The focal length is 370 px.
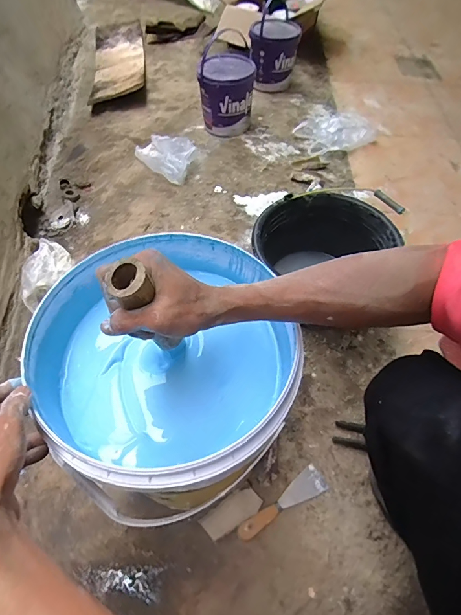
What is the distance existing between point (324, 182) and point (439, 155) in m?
0.434

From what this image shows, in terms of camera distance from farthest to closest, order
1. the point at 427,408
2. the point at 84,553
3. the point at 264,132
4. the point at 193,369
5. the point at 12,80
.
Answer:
the point at 264,132 > the point at 12,80 > the point at 84,553 > the point at 193,369 > the point at 427,408

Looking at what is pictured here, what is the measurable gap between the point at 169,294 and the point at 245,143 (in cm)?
109.5

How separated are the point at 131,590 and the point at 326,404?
45.7 centimetres

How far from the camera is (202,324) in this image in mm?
356

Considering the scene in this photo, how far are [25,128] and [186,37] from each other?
1111mm

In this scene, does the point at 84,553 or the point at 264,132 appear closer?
the point at 84,553

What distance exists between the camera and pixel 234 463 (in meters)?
0.362

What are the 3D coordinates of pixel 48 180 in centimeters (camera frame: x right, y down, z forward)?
(-55.2, -38.3, 113.6)

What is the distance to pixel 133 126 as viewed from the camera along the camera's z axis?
1336mm

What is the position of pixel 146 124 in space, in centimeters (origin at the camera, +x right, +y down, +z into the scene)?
(-30.2, -65.3, 133.9)

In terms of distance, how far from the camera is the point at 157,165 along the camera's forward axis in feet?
3.764

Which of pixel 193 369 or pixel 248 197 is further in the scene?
pixel 248 197

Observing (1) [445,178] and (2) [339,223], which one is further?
(1) [445,178]

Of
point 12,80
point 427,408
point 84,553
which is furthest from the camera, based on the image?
point 12,80

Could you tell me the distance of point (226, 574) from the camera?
58.5 cm

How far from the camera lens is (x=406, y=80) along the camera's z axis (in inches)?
60.71

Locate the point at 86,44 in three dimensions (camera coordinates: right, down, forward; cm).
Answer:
(-66.2, -121.0, 172.3)

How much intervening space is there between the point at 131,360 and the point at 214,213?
67.7 centimetres

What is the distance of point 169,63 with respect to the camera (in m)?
1.593

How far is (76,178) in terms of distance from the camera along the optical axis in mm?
1152

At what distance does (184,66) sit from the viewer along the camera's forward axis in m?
1.573

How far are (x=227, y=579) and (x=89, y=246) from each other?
0.808 meters
